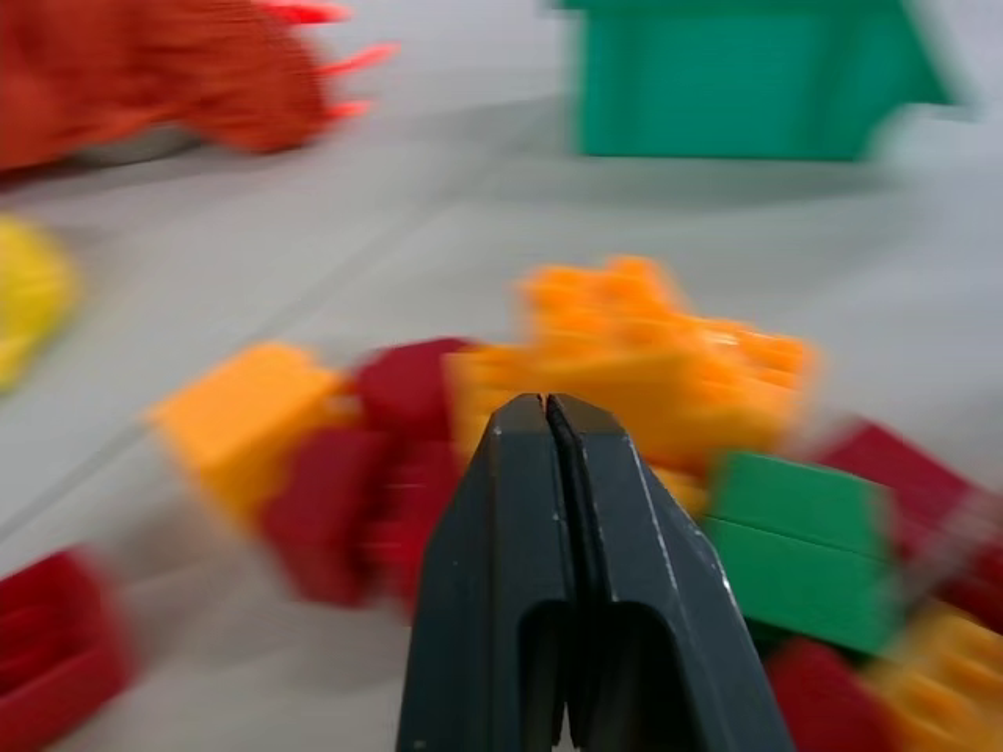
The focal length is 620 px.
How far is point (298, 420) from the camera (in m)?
0.153
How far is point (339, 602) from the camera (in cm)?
14.4
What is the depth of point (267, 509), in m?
0.139
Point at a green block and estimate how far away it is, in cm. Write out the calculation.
Pixel: (792, 549)
Opposite edges: (704, 519), (896, 577)
Apparent span = √((896 − 704)² + (577 − 519)²) = 201 px
True span ≈ 3.7 cm
Distance from the camera = focal length × true span ÷ apparent span = 620 × 3.7 ÷ 201 = 11.4 cm
